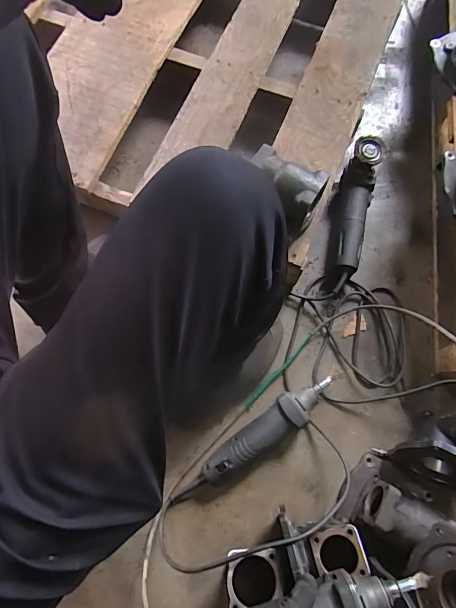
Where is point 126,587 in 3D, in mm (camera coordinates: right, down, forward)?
(-163, 458, 631)

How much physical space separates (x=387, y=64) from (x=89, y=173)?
751mm

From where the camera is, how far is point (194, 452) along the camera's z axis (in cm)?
69.9

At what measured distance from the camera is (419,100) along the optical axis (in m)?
0.885

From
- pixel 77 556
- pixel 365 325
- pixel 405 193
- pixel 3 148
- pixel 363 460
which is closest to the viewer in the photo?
pixel 77 556

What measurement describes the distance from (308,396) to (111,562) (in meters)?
0.430

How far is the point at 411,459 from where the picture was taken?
26.43 inches

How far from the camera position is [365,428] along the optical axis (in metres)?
0.724

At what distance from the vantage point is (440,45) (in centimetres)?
76.6

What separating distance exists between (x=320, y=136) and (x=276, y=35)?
0.257 meters

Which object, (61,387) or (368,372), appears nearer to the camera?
(61,387)

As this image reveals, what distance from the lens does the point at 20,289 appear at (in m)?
0.607

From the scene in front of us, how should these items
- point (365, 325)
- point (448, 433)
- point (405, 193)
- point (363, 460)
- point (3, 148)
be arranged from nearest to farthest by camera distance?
point (3, 148), point (448, 433), point (363, 460), point (365, 325), point (405, 193)

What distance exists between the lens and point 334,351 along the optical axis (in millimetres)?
756

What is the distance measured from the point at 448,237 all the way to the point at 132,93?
0.710 m

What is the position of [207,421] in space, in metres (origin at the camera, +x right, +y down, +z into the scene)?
(-0.037, 0.213, 0.709)

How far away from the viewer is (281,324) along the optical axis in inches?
29.07

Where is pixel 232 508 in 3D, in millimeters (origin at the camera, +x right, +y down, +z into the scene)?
(8, 356, 681)

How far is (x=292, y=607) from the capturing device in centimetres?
44.3

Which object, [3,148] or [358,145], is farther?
[358,145]

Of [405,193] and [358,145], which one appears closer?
[358,145]

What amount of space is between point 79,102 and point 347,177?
22.51 inches

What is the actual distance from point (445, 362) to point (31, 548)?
69.1 cm
